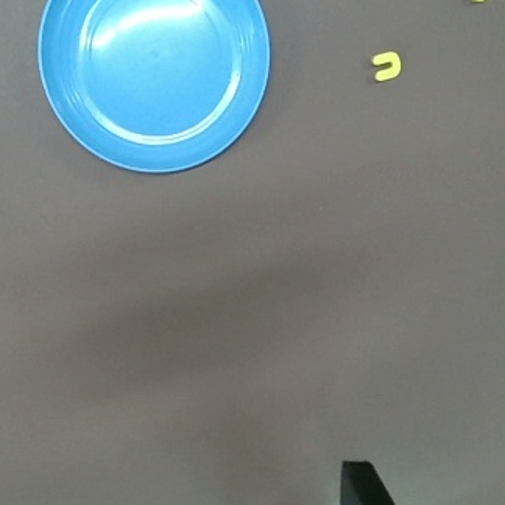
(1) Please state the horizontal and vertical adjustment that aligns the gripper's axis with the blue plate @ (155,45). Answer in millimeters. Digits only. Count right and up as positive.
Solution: -32, 206
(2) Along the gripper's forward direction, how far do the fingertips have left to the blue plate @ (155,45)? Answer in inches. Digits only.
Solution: 15.1
